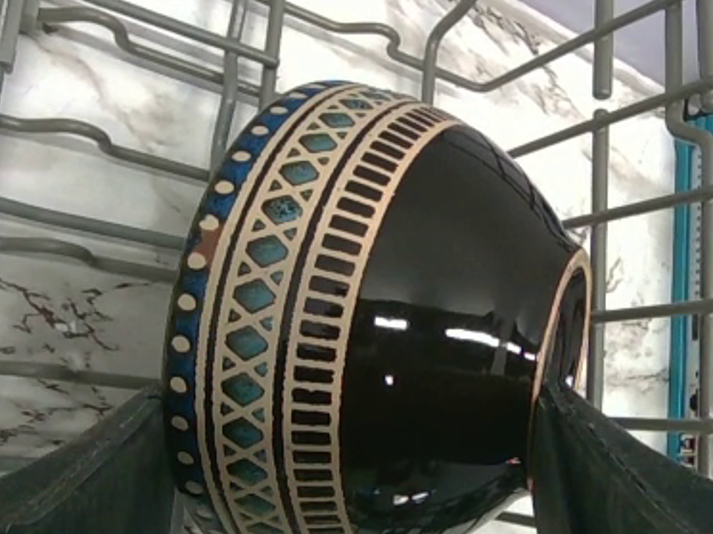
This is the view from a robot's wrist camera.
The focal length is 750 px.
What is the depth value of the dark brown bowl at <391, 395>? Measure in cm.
About 12.3 cm.
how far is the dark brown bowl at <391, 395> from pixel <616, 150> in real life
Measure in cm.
About 24.7 cm.
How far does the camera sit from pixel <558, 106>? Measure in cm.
About 31.2 cm.
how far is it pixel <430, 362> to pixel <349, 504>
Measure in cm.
About 2.8 cm.
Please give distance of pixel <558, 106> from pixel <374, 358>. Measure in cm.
About 22.2 cm.
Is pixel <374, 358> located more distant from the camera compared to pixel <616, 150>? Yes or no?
No.
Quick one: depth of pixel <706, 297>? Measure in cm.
About 18.0 cm.
